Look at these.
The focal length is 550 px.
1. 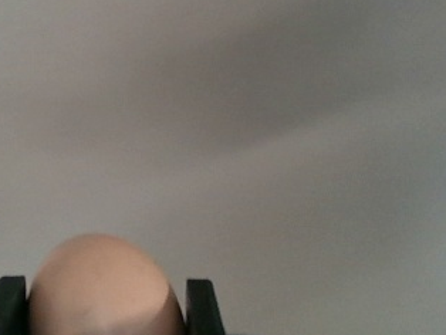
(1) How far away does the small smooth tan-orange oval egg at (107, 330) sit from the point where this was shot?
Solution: 15 cm
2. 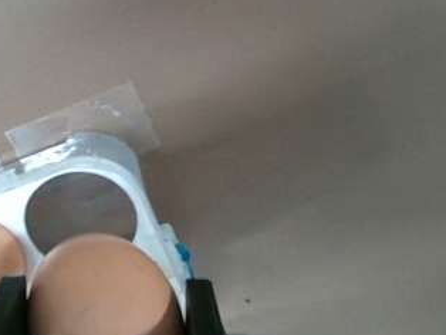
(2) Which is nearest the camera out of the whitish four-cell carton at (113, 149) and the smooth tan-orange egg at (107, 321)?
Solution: The smooth tan-orange egg
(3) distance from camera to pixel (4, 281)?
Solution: 15 cm
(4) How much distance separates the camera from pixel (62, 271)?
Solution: 16 cm
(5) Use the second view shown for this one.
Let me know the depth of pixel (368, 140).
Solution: 24 cm
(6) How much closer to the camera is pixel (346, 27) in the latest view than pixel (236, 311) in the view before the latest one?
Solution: 18 cm
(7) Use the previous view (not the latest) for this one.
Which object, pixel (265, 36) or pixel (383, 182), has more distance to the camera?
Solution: Pixel (383, 182)
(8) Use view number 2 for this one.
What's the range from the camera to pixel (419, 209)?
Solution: 26 cm
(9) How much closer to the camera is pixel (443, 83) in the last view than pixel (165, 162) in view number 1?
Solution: 9 cm
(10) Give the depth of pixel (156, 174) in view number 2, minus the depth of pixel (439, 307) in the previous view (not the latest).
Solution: -21 cm
